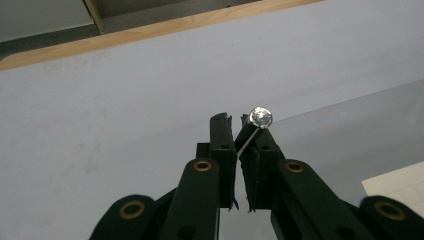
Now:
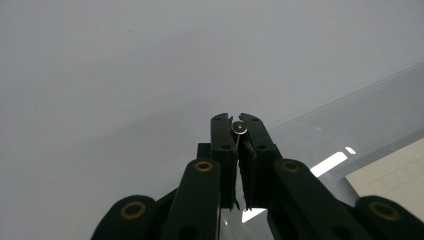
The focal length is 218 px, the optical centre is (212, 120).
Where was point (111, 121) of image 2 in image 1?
[176, 121]
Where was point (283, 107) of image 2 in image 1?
[282, 118]
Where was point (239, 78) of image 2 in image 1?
[255, 100]
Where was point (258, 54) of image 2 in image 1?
[267, 86]
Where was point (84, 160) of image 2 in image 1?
[161, 142]
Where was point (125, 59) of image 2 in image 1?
[184, 86]
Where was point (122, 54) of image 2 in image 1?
[182, 83]
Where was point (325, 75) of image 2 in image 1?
[311, 100]
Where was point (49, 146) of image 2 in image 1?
[141, 133]
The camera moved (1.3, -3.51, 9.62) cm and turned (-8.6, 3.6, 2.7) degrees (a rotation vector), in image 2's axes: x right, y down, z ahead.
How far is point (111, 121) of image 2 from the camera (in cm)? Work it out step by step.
Match in image 1: (176, 121)
Lens distortion: small
Without the rotation = (176, 121) rotated by (8.6, -3.6, -2.7) degrees = (161, 90)
Disparity in x = 161 - 111 = 50 px
Pixels from centre = 161 - 212 = -51 px
Depth = (focal length × move right - pixels from centre × move ahead) / disparity = (218 × 1.3 - (-51) × 9.62) / 50 = (283.4 - (-490.62)) / 50 = 774.02 / 50 = 15.5 cm
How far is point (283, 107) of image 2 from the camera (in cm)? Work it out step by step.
Match in image 1: (282, 118)
Lens distortion: small
Without the rotation = (282, 118) rotated by (8.6, -3.6, -2.7) degrees = (267, 82)
Disparity in y = 82 - 107 = -25 px
Pixels from centre = 82 - 120 = -38 px
Depth = (focal length × move down - pixels from centre × move ahead) / disparity = (218 × (-3.51) - (-38) × 9.62) / (-25) = (-765.18 - (-365.56)) / (-25) = -399.62 / (-25) = 16.0 cm
